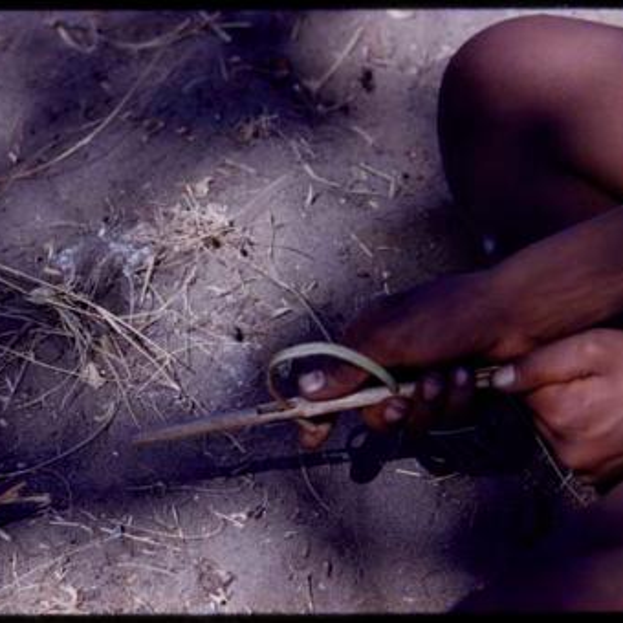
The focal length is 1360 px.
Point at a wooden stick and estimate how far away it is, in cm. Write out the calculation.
Pixel: (283, 413)
Opposite edges: (132, 442), (488, 376)
Span in pixels = √((488 − 132)² + (442 − 376)²) = 362 px
Actual span ≈ 21.0 cm
Depth = focal length × actual span / span in pixels = 1360 × 21.0 / 362 = 78.9 cm
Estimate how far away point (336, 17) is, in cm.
108.6
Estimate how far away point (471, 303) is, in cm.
76.6
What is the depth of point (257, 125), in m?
1.017
